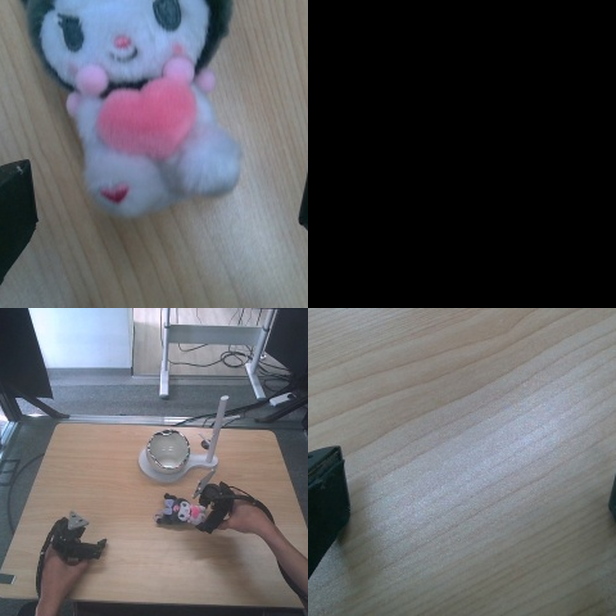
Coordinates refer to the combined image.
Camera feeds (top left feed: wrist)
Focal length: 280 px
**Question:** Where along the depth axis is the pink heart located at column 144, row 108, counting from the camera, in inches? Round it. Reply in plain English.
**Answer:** Approximately 3 inches.

